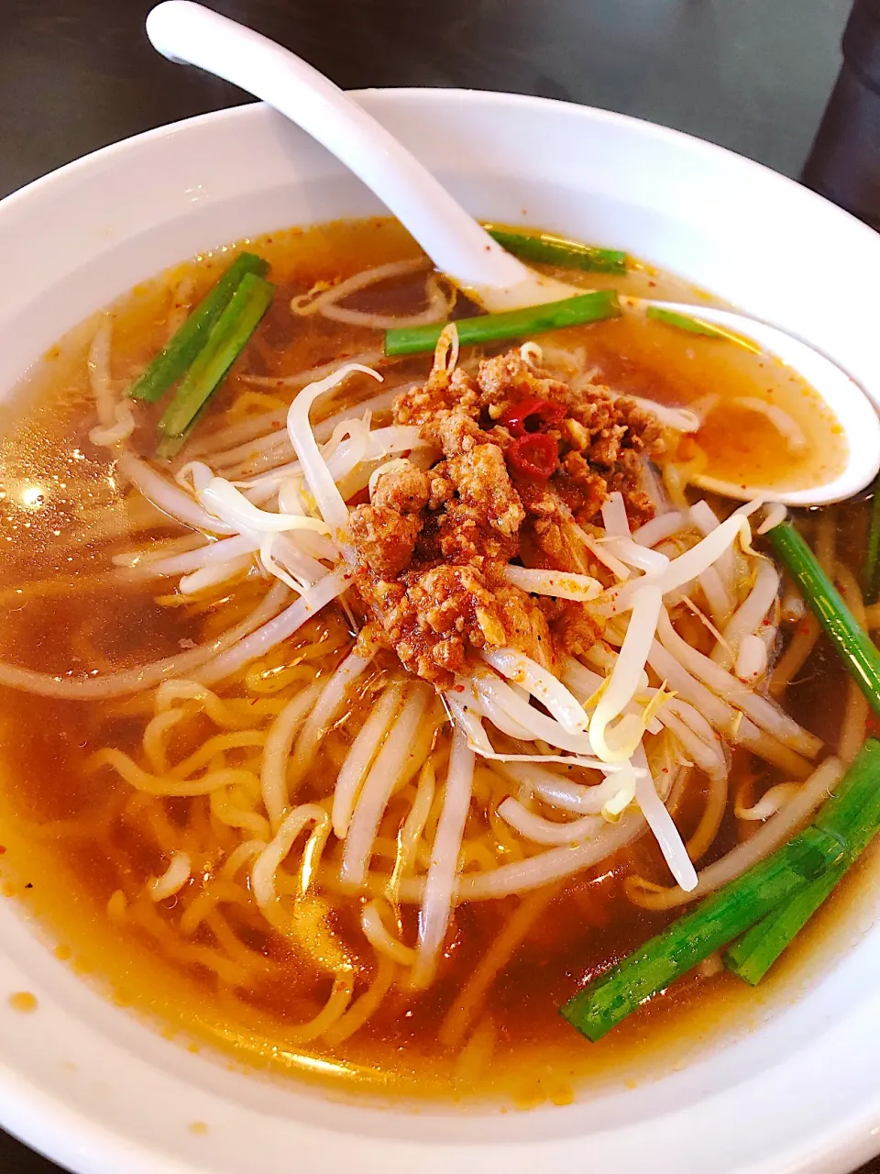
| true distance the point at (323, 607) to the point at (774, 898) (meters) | 0.097 |
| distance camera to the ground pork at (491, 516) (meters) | 0.212 |
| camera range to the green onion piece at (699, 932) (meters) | 0.204 |
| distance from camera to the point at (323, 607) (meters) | 0.233 |
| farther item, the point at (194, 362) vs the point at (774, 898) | point at (194, 362) |
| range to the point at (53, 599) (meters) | 0.237 |
